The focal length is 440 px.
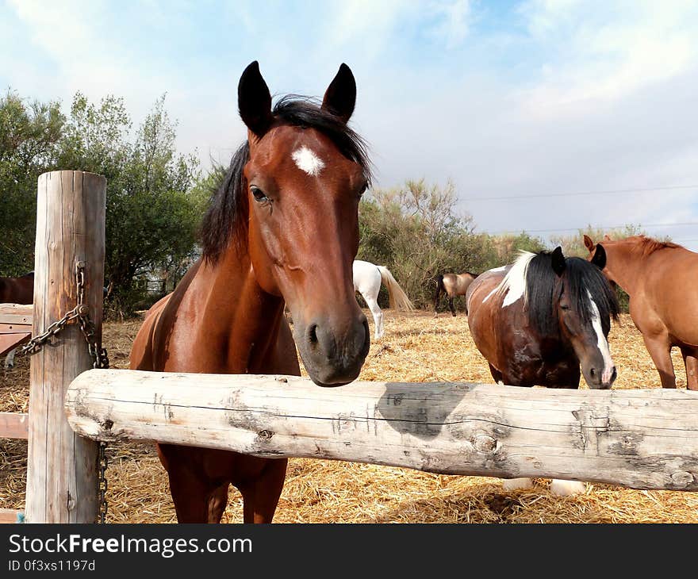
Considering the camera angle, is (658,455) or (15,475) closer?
(658,455)

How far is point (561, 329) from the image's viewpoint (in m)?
3.83

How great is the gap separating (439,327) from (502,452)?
12.7 meters

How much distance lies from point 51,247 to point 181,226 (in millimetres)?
14890

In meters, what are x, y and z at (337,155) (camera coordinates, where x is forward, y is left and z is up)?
(1.48, 0.04, 0.45)

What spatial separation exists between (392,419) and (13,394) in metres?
6.38

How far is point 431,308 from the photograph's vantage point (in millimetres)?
20766

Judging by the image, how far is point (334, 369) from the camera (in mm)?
1159

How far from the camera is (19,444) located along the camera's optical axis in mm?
4426

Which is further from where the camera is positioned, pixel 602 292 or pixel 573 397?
pixel 602 292

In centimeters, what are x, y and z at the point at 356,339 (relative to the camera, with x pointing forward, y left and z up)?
(117, -2, -13)

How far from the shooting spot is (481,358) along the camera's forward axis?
9.00m

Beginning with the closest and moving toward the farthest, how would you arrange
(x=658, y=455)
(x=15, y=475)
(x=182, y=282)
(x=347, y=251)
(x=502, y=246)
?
1. (x=658, y=455)
2. (x=347, y=251)
3. (x=182, y=282)
4. (x=15, y=475)
5. (x=502, y=246)

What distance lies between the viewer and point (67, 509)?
1.56 metres

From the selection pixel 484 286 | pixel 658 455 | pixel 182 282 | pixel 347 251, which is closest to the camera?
pixel 658 455

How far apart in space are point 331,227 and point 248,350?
754mm

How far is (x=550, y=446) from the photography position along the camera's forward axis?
1106 mm

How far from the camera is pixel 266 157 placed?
151 cm

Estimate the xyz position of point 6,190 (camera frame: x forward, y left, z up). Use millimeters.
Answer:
(11805, 9161, 2643)

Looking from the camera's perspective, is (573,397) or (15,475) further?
(15,475)

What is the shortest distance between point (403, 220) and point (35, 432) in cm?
2155

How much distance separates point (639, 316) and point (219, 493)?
559cm

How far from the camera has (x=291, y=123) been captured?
160cm
